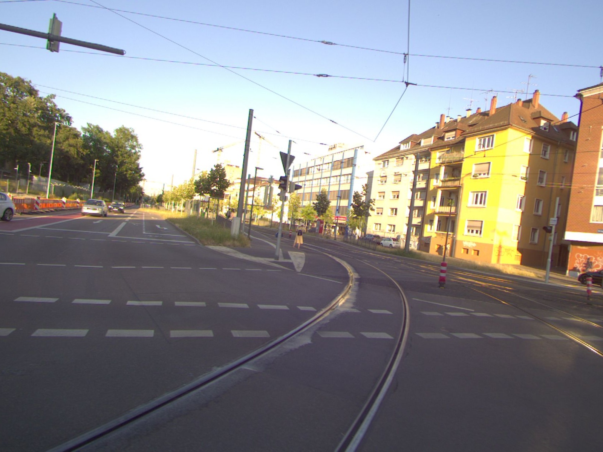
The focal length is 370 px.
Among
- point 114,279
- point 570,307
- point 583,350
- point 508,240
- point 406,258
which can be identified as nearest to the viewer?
point 583,350

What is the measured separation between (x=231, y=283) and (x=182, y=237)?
13501 millimetres

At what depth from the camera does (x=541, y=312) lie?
937 cm

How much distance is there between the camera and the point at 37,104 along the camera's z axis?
273ft

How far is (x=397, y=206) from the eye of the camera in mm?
61318

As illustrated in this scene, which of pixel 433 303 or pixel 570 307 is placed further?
pixel 570 307

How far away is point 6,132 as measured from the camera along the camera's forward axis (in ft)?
254

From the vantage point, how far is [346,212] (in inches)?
2545

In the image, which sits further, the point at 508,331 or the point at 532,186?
the point at 532,186

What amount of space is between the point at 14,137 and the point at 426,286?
304 ft

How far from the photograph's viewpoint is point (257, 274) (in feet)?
33.7

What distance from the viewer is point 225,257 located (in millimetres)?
13634

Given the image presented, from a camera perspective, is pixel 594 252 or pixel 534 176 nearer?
pixel 594 252

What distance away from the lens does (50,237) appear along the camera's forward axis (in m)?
13.9

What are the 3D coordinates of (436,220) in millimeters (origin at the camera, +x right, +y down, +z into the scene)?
(18325, -685, 49194)

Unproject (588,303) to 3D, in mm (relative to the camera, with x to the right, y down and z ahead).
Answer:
(10050, 2613, 12370)

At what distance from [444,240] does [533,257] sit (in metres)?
10.2

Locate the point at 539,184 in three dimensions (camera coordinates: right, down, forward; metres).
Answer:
(28.03, -4.77, 42.34)

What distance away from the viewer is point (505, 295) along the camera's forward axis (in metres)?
11.8

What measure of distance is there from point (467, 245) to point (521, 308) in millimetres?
36735

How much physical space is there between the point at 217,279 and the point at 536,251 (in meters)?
45.5

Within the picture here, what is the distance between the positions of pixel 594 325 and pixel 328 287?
638cm

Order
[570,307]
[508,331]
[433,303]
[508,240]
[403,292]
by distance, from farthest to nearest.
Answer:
[508,240] → [570,307] → [403,292] → [433,303] → [508,331]
